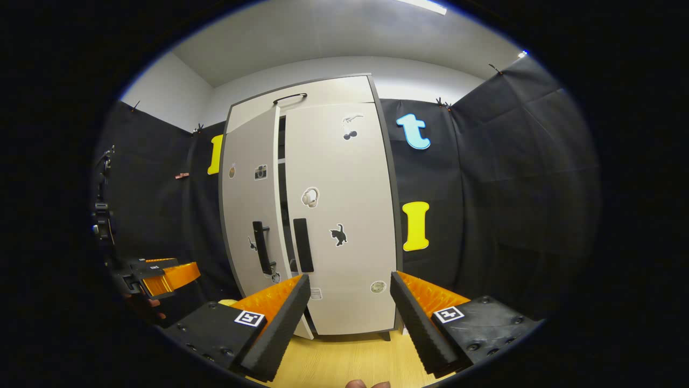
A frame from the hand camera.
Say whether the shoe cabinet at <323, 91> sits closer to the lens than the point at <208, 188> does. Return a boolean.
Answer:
true
